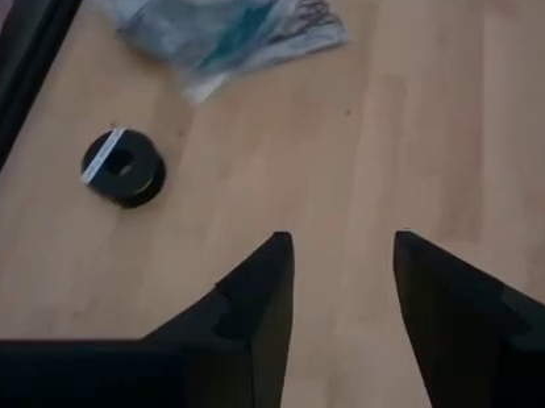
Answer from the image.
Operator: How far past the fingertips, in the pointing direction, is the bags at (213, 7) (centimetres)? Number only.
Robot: 40.6
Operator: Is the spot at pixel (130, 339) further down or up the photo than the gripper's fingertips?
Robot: down
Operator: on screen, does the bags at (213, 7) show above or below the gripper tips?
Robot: above
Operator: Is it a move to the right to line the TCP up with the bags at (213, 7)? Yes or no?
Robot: no
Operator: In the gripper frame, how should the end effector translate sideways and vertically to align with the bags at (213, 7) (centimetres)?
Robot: left: 11.6 and up: 7.0
